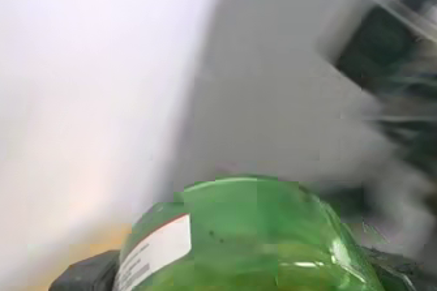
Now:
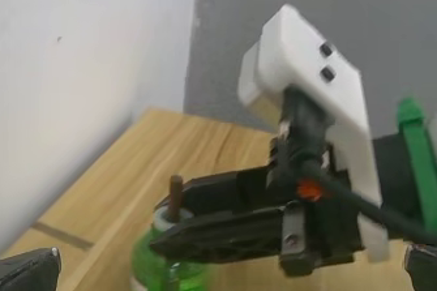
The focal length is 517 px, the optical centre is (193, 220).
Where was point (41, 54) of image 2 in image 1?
[28, 165]
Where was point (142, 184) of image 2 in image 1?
hidden
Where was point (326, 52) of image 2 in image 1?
moved
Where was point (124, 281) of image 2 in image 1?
out of view
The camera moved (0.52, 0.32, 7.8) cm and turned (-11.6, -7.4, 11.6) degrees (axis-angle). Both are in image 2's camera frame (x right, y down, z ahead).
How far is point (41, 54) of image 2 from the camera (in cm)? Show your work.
Same point in image 1: (28, 165)
Lens distortion: small
With the camera's turn undone = (28, 165) rotated by (11.6, 7.4, -11.6) degrees = (76, 88)
Disparity in x = 76 - 41 = 35 px
Pixels from centre = 76 - 193 = -117 px
Depth = (focal length * move right - pixels from centre * move ahead) / disparity = (517 * 0.52 - (-117) * 7.8) / 35 = (268.84 - (-912.6)) / 35 = 1181.44 / 35 = 33.8 cm
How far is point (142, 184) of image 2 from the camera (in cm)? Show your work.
Same point in image 1: hidden, so can't triangulate
Estimated depth: about 39.1 cm
